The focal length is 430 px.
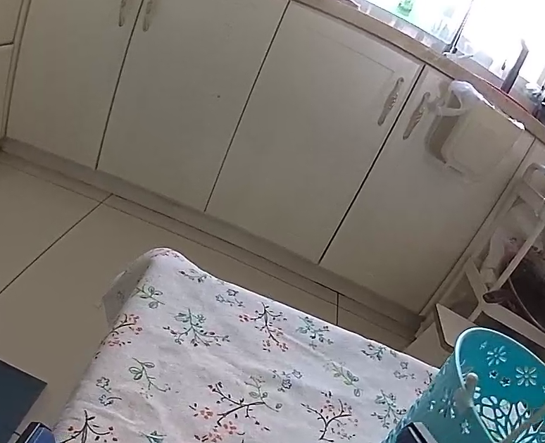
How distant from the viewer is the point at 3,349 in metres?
0.708

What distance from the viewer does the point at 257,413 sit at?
1.023 ft

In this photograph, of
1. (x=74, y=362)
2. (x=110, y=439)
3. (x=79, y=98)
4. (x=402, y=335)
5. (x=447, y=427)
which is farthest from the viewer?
(x=402, y=335)

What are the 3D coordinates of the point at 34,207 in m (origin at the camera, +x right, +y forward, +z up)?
(-0.686, 1.130, 0.066)

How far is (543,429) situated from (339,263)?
1078mm

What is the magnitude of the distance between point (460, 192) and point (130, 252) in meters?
0.930

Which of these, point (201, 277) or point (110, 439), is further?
point (201, 277)

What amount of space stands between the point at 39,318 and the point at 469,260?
1.151m

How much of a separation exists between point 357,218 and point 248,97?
17.80 inches

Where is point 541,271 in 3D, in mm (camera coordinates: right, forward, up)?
(810, 1114, -107)

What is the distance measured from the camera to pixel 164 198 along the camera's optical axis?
1.303m

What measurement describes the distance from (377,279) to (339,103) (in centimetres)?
54.1

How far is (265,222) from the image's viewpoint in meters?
1.289

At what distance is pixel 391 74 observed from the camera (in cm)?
106.0

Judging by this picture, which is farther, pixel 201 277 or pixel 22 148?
pixel 22 148

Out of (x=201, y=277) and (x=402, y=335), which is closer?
(x=201, y=277)

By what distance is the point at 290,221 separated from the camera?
127.4 centimetres

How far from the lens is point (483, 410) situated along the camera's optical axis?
0.251m

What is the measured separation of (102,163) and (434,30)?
1292mm

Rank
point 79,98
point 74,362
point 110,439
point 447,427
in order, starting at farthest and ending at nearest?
point 79,98, point 74,362, point 110,439, point 447,427

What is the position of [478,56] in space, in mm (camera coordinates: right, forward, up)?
(811, 1490, 679)

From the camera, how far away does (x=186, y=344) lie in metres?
0.340

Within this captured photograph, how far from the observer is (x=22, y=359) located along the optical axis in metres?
0.712
